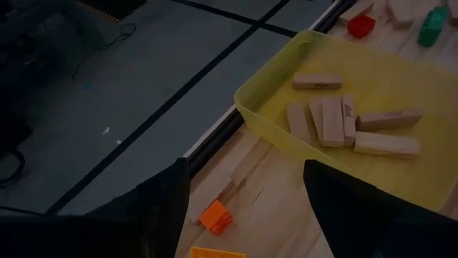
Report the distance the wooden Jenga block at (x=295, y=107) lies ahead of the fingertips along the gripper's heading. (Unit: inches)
9.8 in
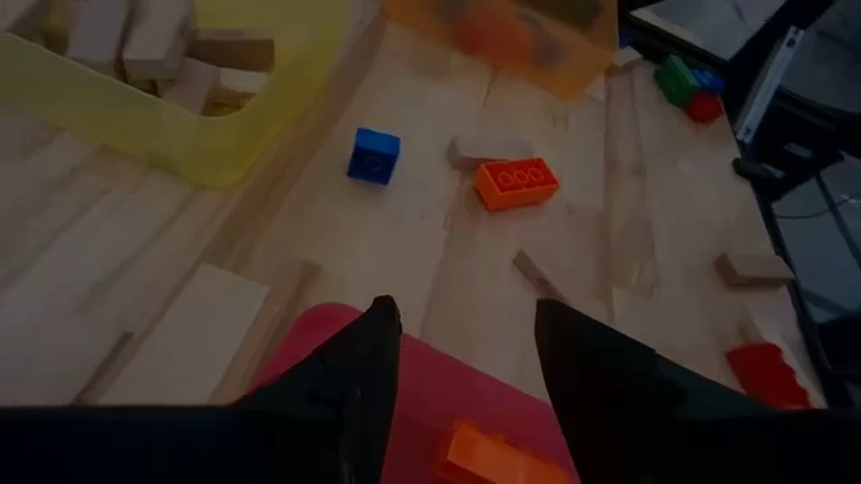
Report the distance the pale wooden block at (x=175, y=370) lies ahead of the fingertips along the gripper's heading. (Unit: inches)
3.4 in
